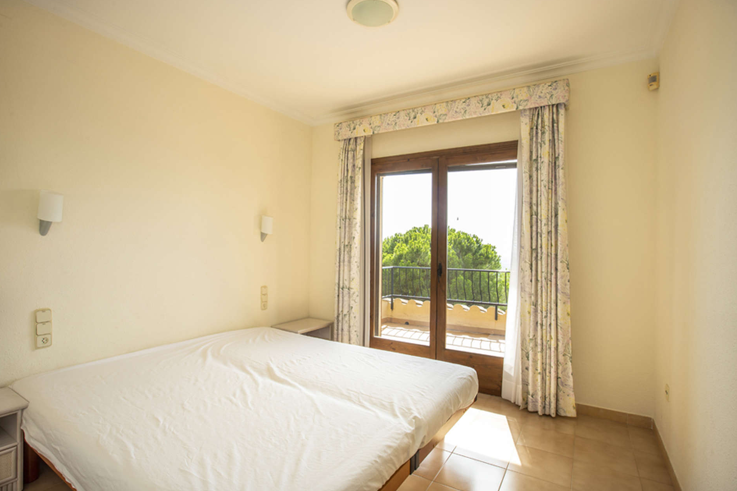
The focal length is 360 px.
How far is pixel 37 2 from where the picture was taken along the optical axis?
210cm

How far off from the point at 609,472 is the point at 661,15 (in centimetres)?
275

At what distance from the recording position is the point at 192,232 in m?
2.94

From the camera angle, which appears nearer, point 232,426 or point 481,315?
point 232,426

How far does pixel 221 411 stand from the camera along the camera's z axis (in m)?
1.68

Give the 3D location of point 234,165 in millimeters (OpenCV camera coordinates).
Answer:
(-1219, -726, 3286)

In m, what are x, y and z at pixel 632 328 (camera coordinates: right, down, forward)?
(1.94, 0.62, 2.69)

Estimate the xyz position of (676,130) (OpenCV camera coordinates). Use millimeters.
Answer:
(1807, -675, 2151)

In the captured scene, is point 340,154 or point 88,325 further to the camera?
point 340,154

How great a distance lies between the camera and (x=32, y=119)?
2087 millimetres

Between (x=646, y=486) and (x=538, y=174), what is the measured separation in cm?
210

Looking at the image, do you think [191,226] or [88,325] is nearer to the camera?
[88,325]

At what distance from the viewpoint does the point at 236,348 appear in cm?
269

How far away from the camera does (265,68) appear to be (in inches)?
117

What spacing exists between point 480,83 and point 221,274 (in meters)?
2.82

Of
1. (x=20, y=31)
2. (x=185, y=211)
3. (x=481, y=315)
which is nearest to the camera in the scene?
(x=20, y=31)

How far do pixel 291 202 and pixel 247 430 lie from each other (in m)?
2.77

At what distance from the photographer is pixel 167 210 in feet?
9.07

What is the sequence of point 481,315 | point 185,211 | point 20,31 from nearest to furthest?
point 20,31 < point 185,211 < point 481,315

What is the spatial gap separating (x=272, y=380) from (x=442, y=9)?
8.00 ft

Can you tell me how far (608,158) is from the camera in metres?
2.77

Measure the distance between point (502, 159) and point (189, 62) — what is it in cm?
271

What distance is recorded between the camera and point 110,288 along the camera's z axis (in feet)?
7.95
